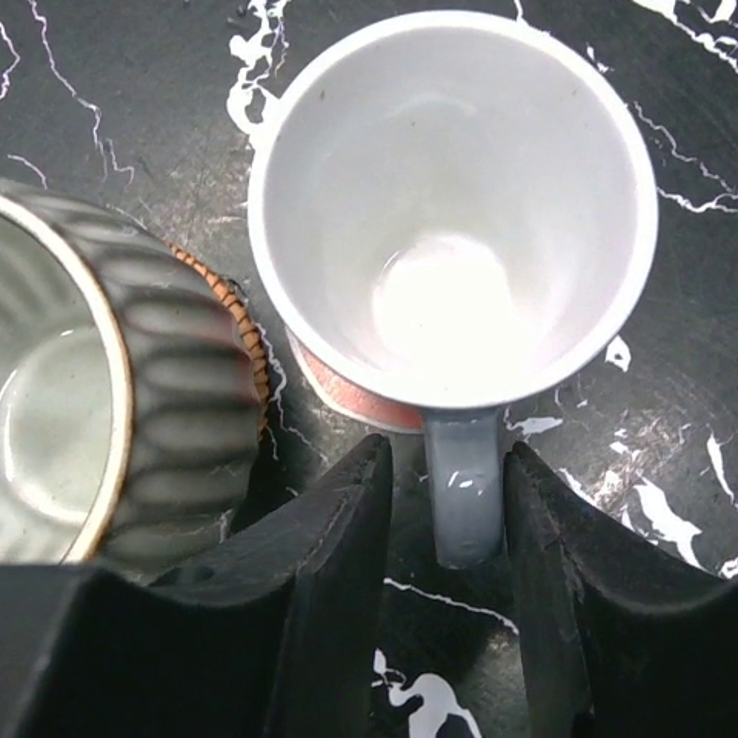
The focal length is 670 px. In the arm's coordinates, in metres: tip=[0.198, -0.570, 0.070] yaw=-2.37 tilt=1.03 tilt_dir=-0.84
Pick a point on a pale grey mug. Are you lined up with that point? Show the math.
Pale grey mug: pixel (451, 200)
Where the gripper would land if lowered vertically: (444, 454)
Error right in the image ≈ 0.001 m
Error up in the image ≈ 0.057 m
Image right, in the arm's axes = (cos(yaw), sin(yaw)) = (cos(-2.37), sin(-2.37)) = (-0.717, -0.697)
Image up, in the arm's axes = (-sin(yaw), cos(yaw)) = (0.697, -0.717)
Move = error right * image right + error up * image up = 0.001 * (-0.717, -0.697) + 0.057 * (0.697, -0.717) = (0.039, -0.042) m
Target = tip + move = (0.198, -0.570) + (0.039, -0.042) = (0.237, -0.612) m
Distance to move = sqrt(0.039^2 + (-0.042)^2) = 0.057 m
Lined up (within 0.02 m)? 0.057 >= 0.02, so no
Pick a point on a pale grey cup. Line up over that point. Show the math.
Pale grey cup: pixel (39, 408)
Where the gripper would land if lowered vertically: (444, 454)
Error right in the image ≈ -0.110 m
Error up in the image ≈ 0.013 m
Image right, in the arm's axes = (cos(yaw), sin(yaw)) = (cos(-2.37), sin(-2.37)) = (-0.717, -0.697)
Image up, in the arm's axes = (-sin(yaw), cos(yaw)) = (0.697, -0.717)
Move = error right * image right + error up * image up = -0.110 * (-0.717, -0.697) + 0.013 * (0.697, -0.717) = (0.088, 0.067) m
Target = tip + move = (0.198, -0.570) + (0.088, 0.067) = (0.286, -0.503) m
Distance to move = sqrt(0.088^2 + 0.067^2) = 0.111 m
Lined up before moving (within 0.02 m)? 0.111 >= 0.02, so no
